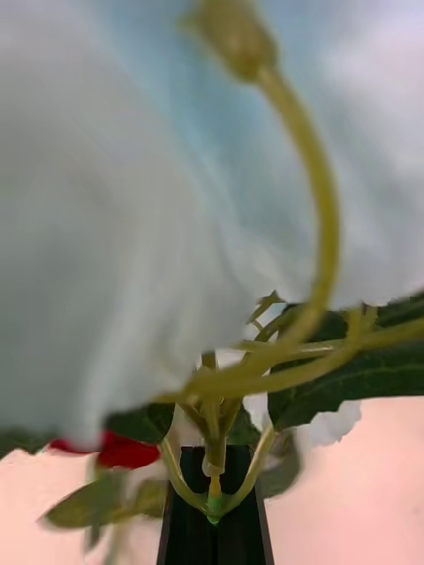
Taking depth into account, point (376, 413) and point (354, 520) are 6 cm apart.
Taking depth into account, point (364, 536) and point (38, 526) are 29 cm apart.
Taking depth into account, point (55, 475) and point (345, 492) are 25 cm apart.
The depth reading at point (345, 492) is 19 cm.
